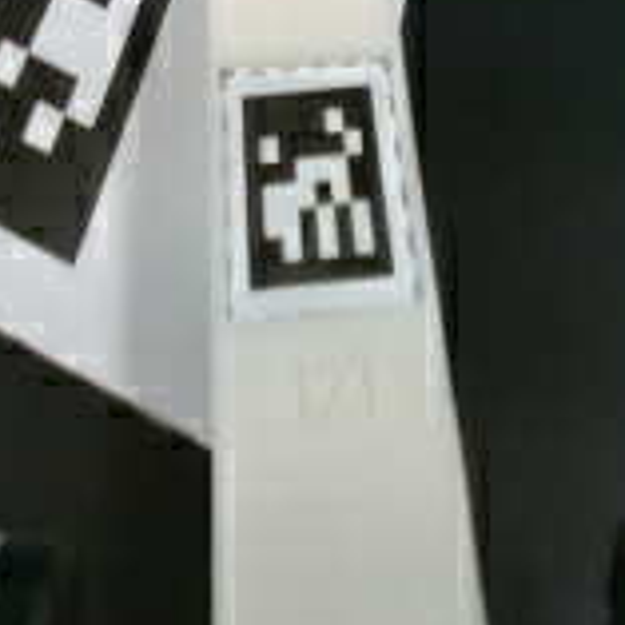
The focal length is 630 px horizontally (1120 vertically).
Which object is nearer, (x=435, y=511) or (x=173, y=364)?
(x=435, y=511)

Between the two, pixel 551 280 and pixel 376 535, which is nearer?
pixel 376 535

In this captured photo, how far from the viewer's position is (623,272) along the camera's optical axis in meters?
0.124

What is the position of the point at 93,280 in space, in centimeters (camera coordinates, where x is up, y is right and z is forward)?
(0.3, -4.1, 11.6)

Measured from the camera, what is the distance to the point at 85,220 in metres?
0.120

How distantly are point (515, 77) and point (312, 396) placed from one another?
0.275 ft

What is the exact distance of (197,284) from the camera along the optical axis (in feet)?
0.385

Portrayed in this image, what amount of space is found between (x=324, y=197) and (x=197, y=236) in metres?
0.043

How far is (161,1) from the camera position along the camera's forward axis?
138 millimetres

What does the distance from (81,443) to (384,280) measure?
5.7 cm

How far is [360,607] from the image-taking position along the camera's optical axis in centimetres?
6.9

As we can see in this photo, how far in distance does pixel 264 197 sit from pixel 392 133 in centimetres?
1.9

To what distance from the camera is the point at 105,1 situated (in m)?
0.137

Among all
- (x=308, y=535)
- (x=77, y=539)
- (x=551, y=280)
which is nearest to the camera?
(x=308, y=535)

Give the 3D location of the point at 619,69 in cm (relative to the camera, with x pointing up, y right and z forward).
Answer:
(3.1, 6.9, 14.1)

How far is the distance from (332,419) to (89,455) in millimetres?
51

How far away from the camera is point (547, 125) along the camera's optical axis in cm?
13.5

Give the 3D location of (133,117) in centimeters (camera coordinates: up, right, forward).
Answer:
(2.3, -3.7, 12.8)

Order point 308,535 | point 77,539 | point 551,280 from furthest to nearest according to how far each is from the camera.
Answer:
point 551,280 → point 77,539 → point 308,535

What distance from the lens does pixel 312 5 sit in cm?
9.7

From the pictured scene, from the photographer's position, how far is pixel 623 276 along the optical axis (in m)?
0.124

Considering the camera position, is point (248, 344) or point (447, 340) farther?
point (447, 340)
